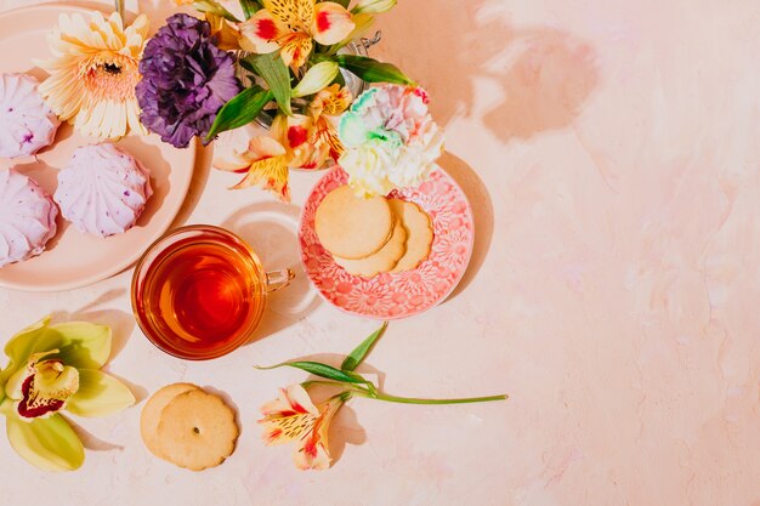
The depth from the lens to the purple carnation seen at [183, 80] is 61.5 cm.
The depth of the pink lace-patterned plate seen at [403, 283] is 77.7 cm.
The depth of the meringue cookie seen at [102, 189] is 74.6 cm.
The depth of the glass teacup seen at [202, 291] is 77.9 cm.
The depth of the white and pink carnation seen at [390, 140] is 62.1 cm.
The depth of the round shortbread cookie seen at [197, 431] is 77.7 cm.
